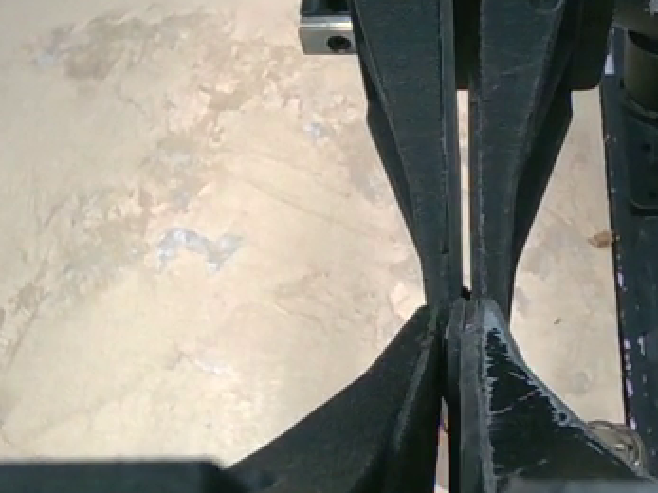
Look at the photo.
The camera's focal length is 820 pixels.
(1) is the camera less than 90 centimetres away from the spot at 251,222
Yes or no?
Solution: yes
(2) What's the depth of the spot at 302,452 in this frame in centimeters?
Solution: 8.5
(3) Need depth of the spot at 448,291 from the camera. [centimeters]
Solution: 15.3
